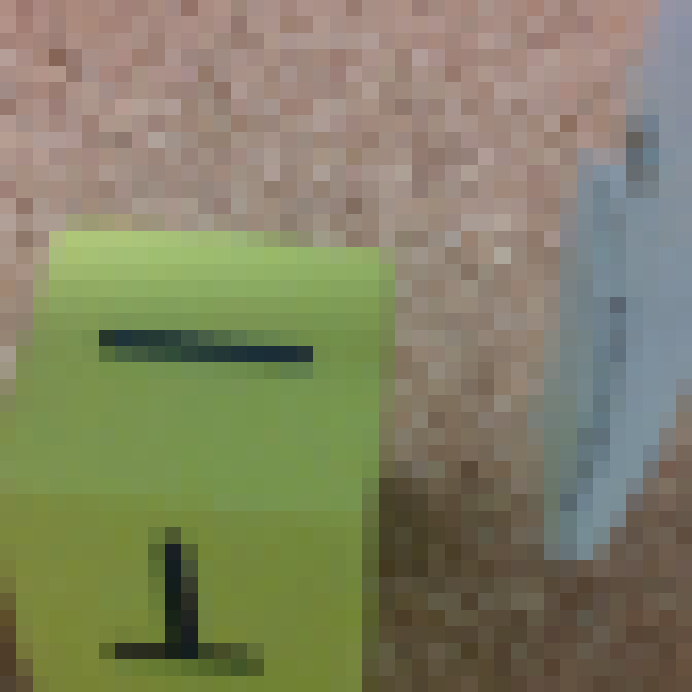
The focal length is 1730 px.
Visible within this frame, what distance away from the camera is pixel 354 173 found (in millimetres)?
237

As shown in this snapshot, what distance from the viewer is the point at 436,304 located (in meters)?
0.220

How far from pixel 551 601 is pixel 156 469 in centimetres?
5.7

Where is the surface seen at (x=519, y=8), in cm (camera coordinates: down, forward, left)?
(-5.0, 26.3, -2.6)

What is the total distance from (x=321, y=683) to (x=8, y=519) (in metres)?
0.038

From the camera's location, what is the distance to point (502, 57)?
255mm

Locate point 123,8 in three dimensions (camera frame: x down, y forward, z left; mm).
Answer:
(-51, 264, 33)

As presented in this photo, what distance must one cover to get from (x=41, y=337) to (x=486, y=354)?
2.80 inches

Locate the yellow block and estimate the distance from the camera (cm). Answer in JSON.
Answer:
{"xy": [205, 486], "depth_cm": 15.0}

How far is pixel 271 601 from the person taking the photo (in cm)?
16.0

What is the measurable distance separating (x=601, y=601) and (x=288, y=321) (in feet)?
0.172

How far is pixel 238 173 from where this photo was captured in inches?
9.35

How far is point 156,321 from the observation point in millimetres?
162

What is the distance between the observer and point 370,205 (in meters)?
0.233

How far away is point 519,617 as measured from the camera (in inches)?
7.37

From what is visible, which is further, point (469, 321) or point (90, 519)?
point (469, 321)

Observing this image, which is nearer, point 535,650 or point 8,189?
point 535,650

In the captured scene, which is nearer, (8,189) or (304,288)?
(304,288)
